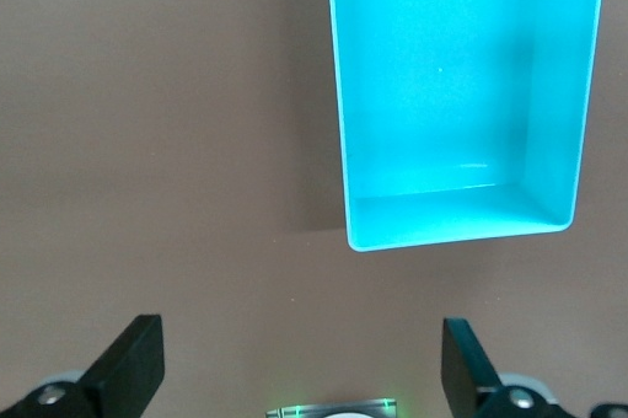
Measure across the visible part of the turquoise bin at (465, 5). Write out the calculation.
Physical size ≈ 25.7 cm
Edges: (336, 82), (591, 64)
Size in the image = √((591 - 336)² + (82 - 64)²) = 256 px
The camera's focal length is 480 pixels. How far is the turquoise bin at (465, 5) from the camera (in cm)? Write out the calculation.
Distance from the camera = focal length × physical size / size in the image = 480 × 25.7 / 256 = 48.2 cm
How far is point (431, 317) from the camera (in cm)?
66.1
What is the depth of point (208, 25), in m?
0.50
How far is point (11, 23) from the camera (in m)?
0.49
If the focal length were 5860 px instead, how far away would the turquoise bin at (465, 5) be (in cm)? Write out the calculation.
Distance from the camera = focal length × physical size / size in the image = 5860 × 25.7 / 256 = 588.3 cm
